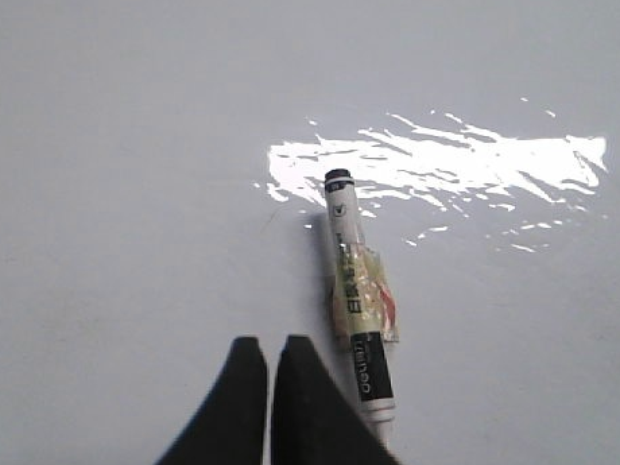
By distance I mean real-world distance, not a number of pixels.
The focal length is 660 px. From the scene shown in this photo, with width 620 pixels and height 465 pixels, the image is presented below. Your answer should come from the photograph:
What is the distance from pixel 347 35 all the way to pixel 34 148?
18.8 centimetres

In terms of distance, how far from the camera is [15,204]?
1.059 ft

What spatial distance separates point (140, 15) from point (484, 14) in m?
0.21

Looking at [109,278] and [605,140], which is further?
[605,140]

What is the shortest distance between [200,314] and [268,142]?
0.333ft

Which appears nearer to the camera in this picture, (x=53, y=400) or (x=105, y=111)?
(x=53, y=400)

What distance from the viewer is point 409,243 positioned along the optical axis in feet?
1.13

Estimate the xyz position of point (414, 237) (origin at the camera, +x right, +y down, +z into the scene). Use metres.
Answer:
(0.053, 0.003, 0.346)

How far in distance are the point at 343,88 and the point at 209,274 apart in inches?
5.26

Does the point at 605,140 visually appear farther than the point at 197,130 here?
Yes

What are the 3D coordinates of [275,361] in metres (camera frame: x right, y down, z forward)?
(-0.005, 0.020, 0.102)

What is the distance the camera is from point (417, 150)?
0.37 meters

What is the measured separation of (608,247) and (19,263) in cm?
29.6

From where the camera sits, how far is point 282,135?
1.177 feet

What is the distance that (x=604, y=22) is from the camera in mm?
416

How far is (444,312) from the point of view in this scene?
33.2 centimetres

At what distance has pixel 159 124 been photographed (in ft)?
1.15

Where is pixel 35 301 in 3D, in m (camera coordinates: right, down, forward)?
(-0.127, 0.032, 0.306)

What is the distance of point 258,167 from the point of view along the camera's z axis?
0.35 meters

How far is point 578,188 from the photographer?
36.9 cm

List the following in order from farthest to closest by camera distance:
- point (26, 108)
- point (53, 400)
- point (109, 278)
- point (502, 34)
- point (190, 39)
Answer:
point (502, 34)
point (190, 39)
point (26, 108)
point (109, 278)
point (53, 400)

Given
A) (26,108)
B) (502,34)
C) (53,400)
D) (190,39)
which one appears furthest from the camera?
(502,34)

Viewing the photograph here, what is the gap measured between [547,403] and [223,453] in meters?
0.28
